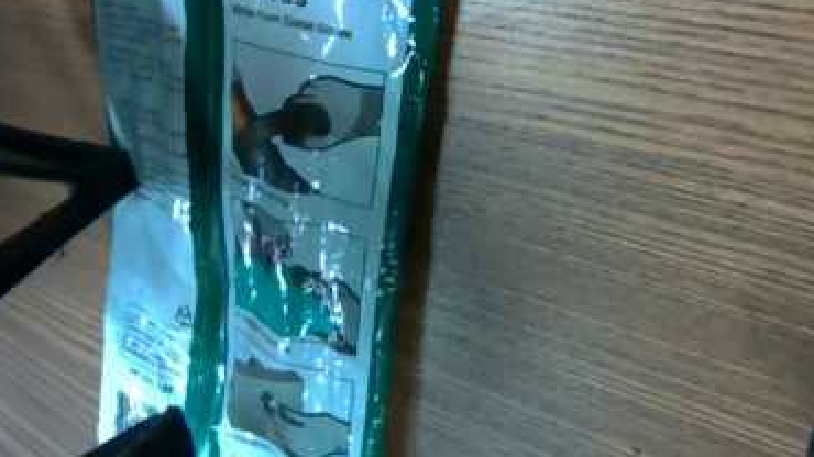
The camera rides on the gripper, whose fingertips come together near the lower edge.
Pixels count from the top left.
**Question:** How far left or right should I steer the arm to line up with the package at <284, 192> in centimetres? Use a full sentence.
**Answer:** The off-center distance of the package at <284, 192> from the gripper centerline is 6.2 centimetres left.

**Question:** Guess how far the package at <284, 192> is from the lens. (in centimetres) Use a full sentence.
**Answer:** The distance between the lens and the package at <284, 192> is 20.5 centimetres.

